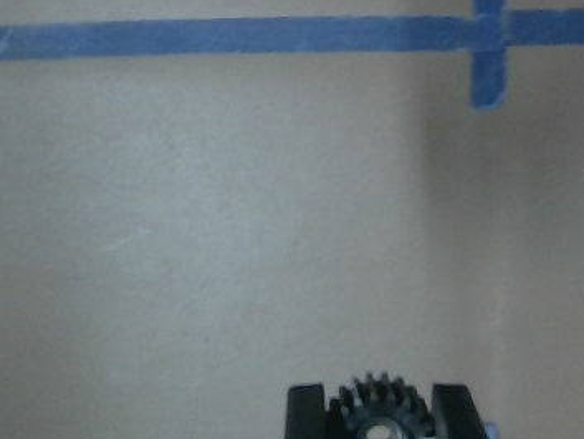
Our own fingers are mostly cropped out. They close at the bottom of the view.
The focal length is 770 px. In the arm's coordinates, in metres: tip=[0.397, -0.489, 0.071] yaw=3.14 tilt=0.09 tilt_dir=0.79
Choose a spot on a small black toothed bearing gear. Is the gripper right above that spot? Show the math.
Small black toothed bearing gear: at (381, 428)
Where the gripper would land: (377, 433)
Offset right in the image ≈ 0.001 m
Offset up in the image ≈ 0.003 m
Image right, in the arm's axes = (cos(yaw), sin(yaw)) = (cos(3.14), sin(3.14)) = (-1.000, 0.002)
Image up, in the arm's axes = (-sin(yaw), cos(yaw)) = (-0.002, -1.000)
Move = offset right * image right + offset up * image up = 0.001 * (-1.000, 0.002) + 0.003 * (-0.002, -1.000) = (-0.001, -0.003) m
New position = tip + move = (0.397, -0.489) + (-0.001, -0.003) = (0.396, -0.492) m
Distance to move = sqrt((-0.001)^2 + (-0.003)^2) = 0.003 m
Lined up (within 0.02 m)? 0.003 < 0.02, so yes
